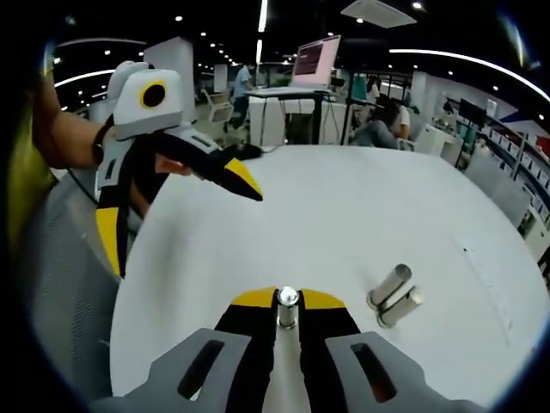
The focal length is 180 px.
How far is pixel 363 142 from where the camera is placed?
180.0cm

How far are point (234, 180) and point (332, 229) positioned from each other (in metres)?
0.17

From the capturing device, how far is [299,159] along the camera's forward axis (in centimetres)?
45.7

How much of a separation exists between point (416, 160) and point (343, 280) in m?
0.64

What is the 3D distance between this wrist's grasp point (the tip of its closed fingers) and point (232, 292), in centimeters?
8.8

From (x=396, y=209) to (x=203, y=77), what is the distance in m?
5.46

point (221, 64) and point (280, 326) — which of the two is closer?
point (280, 326)

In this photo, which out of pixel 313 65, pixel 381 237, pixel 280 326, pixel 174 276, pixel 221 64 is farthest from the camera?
pixel 221 64

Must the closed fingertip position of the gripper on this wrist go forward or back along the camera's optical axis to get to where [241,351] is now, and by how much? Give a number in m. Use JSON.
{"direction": "back", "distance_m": 0.078}

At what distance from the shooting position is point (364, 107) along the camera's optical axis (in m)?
1.75

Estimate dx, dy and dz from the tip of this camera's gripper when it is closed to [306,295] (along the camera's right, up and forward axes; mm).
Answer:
(10, 10, -23)

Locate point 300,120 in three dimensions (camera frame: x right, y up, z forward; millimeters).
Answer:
(215, 1125, 2100)

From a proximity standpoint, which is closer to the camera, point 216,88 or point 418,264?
point 418,264

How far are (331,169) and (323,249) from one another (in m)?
0.24

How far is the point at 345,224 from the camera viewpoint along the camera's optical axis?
0.27m

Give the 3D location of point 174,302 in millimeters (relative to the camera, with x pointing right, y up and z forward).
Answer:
(-124, -105, 162)

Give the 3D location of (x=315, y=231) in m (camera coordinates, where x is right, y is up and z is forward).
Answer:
(0.047, -0.030, 0.262)

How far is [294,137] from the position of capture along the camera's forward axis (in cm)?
225.4

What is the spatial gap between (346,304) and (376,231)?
13.8cm

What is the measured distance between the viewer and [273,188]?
34.7 cm

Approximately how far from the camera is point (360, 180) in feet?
1.27

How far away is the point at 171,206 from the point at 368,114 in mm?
2172

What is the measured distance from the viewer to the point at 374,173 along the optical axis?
1.379 ft

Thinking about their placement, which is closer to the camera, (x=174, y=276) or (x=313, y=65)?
(x=174, y=276)

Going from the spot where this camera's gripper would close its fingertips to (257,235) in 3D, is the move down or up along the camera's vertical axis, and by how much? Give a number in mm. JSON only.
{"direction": "up", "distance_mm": 27}

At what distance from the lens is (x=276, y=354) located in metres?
0.13

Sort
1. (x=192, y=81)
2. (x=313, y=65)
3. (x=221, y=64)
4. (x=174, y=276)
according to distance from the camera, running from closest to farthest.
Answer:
(x=174, y=276)
(x=313, y=65)
(x=192, y=81)
(x=221, y=64)
